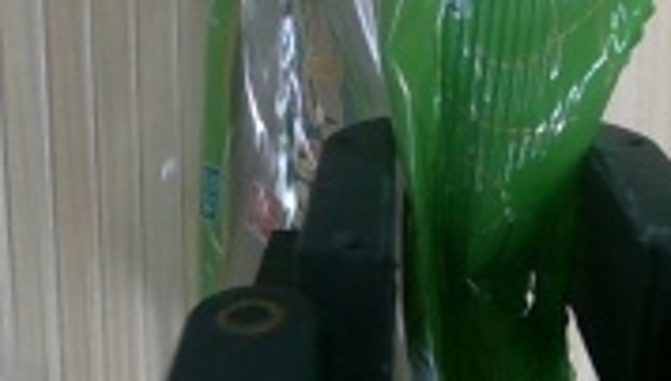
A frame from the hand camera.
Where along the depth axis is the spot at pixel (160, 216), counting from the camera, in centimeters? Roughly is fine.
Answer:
22
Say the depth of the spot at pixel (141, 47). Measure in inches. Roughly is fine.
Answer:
8
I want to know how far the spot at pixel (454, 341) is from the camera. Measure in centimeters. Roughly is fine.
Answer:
9
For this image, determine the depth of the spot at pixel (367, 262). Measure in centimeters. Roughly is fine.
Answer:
7
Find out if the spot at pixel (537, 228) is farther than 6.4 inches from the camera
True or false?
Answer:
False.
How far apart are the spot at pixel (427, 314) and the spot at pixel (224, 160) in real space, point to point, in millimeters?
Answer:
116
